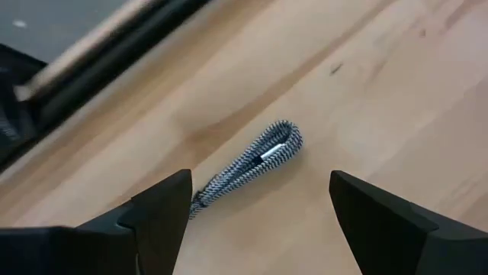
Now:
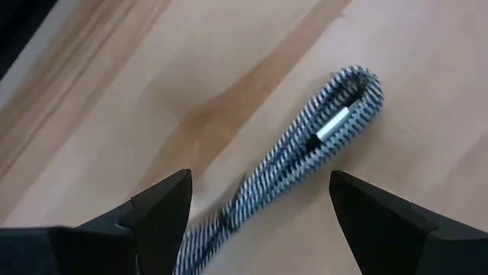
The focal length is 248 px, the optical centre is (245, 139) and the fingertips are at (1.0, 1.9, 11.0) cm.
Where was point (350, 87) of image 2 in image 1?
[283, 131]
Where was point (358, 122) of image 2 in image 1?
[285, 152]
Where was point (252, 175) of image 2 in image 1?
[219, 175]
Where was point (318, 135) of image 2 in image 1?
[261, 156]
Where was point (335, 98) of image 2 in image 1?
[274, 137]
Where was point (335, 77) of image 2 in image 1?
[273, 124]
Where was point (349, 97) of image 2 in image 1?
[282, 137]
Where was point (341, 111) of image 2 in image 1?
[277, 144]
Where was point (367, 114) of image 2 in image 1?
[290, 148]
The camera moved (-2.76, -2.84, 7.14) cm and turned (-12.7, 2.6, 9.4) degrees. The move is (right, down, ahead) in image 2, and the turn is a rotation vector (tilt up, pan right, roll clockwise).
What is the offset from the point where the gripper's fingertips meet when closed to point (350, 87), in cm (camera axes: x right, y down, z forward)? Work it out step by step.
Match in image 1: (283, 131)
Lens distortion: small
Corrected for the turn = (283, 131) rotated by (12.7, -2.6, -9.4) degrees = (266, 70)
Parallax in x = 266 - 350 = -84 px
Pixels from centre = 266 - 245 = 21 px
Depth = (focal length * move right - pixels from centre * move ahead) / parallax = (248 * (-2.76) - 21 * 7.14) / (-84) = (-684.48 - 149.94) / (-84) = -834.42 / (-84) = 9.9 cm
Right of the camera = (x - centre x) * depth / focal length = (350 - 245) * 9.9 / 248 = 4.2 cm
Down from the camera = (y - centre y) * depth / focal length = (87 - 139) * 9.9 / 248 = -2.1 cm
Offset = (right, down, depth) - fingertips = (4.2, -2.1, 9.9) - (1.0, 1.9, 11.0) = (3.2, -4.0, -1.1) cm
If I closed now, would that point be between the fingertips? no
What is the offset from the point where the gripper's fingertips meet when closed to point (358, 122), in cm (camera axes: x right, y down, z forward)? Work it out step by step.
Match in image 1: (285, 152)
Lens distortion: small
Corrected for the turn = (285, 152) rotated by (12.7, -2.6, -9.4) degrees = (271, 91)
Parallax in x = 271 - 358 = -87 px
Pixels from centre = 271 - 245 = 26 px
Depth = (focal length * move right - pixels from centre * move ahead) / parallax = (248 * (-2.76) - 26 * 7.14) / (-87) = (-684.48 - 185.64) / (-87) = -870.12 / (-87) = 10.0 cm
Right of the camera = (x - centre x) * depth / focal length = (358 - 245) * 10.0 / 248 = 4.6 cm
Down from the camera = (y - centre y) * depth / focal length = (122 - 139) * 10.0 / 248 = -0.7 cm
Offset = (right, down, depth) - fingertips = (4.6, -0.7, 10.0) - (1.0, 1.9, 11.0) = (3.6, -2.6, -1.0) cm
If I closed now, would that point be between the fingertips? no
